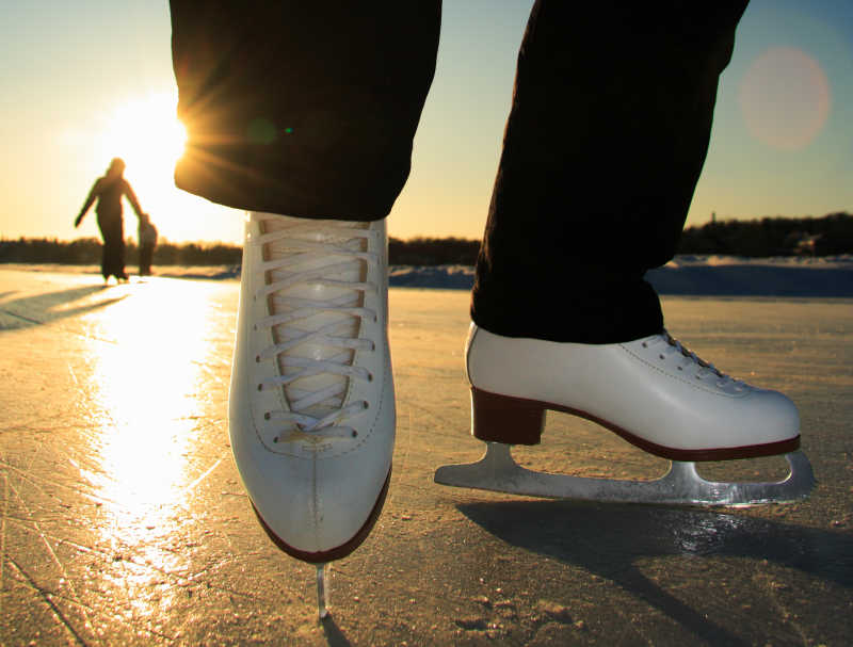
The camera sees point (370, 386) at a depth of 58.6 centimeters.
The camera sees the metal skate blade at (624, 490) at a depth of 64.8 centimeters.
Measured from the camera, the farther of the white ice skate at (312, 383) and the skate heel is the skate heel.
In camera coordinates, point (623, 405) has a depth of 66.5 centimeters.
Along the camera's viewing axis, point (658, 512) is 63.8 centimeters out.
